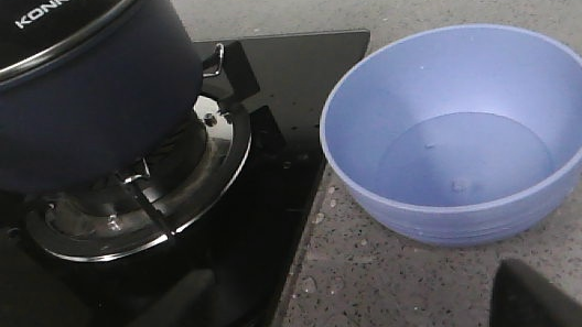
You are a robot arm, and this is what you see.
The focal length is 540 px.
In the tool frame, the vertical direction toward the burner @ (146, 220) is down.
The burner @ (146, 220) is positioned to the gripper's left.
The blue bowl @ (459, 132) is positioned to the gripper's right.
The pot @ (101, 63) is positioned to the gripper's left.
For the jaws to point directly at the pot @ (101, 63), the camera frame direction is up.
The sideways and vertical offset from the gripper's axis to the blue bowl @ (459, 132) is 7.1 cm to the right and 3.9 cm down.
